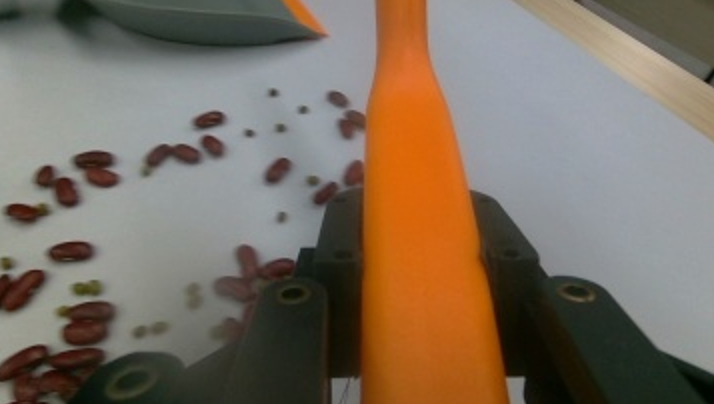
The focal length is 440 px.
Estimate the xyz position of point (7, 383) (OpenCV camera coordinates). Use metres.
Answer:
(-0.112, 0.058, 0.143)

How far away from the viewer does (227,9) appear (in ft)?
0.994

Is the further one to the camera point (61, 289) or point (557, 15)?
point (557, 15)

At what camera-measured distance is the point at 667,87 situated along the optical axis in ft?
1.052

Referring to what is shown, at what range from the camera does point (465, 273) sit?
7.5 cm

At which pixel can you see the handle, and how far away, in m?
(419,251), 0.078 m

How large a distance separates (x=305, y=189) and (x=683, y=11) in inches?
55.81

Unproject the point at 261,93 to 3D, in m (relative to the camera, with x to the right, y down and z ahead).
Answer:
(-0.055, -0.063, 0.250)

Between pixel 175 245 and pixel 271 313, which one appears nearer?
pixel 271 313

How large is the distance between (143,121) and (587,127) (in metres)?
0.247

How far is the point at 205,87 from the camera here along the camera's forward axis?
25.0cm

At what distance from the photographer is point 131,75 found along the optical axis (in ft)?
0.830

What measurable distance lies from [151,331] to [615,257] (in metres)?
0.193

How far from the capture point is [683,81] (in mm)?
328

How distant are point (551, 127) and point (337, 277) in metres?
0.214

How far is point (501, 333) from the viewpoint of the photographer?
0.252ft

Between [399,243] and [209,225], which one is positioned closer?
[399,243]

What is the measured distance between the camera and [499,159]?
22.7cm
